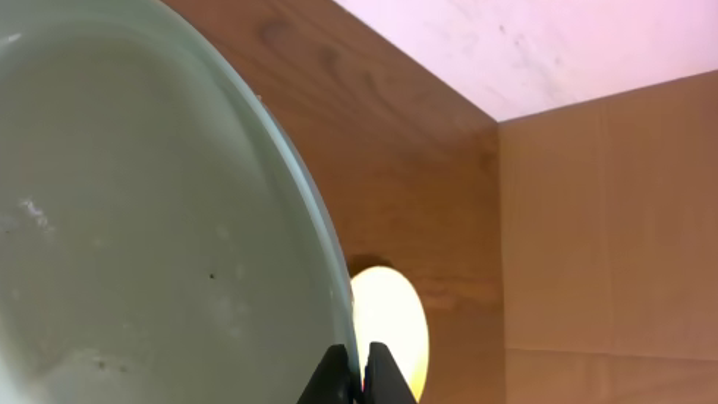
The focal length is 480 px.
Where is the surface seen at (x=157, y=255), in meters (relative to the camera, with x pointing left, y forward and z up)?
(0.060, 0.140, -0.016)

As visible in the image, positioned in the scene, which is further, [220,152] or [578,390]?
[578,390]

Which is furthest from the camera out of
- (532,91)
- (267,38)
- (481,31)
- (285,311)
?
(532,91)

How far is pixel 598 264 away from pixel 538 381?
20.6cm

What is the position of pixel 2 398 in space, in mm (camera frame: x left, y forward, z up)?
(111, 144, -61)

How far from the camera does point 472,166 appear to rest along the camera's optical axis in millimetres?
787

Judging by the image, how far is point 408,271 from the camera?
0.611 metres

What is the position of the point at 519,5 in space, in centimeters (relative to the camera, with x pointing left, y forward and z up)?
(-19.0, 56.9, 23.4)

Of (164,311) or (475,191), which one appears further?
(475,191)

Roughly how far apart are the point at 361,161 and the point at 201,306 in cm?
44.0

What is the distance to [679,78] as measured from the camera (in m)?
0.723

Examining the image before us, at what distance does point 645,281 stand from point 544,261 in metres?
0.148

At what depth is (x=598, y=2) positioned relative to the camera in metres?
0.563

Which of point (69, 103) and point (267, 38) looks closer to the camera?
point (69, 103)

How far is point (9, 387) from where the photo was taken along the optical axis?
0.473ft

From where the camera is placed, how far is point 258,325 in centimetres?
13.0

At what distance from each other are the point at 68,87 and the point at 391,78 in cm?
53.5

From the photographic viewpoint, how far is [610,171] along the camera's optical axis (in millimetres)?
753

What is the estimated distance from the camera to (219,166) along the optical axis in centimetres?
12.8

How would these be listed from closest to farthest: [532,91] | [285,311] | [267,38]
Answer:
[285,311], [267,38], [532,91]

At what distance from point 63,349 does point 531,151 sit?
2.677 feet

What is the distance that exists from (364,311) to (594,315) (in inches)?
15.91

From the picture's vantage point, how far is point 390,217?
23.46 inches
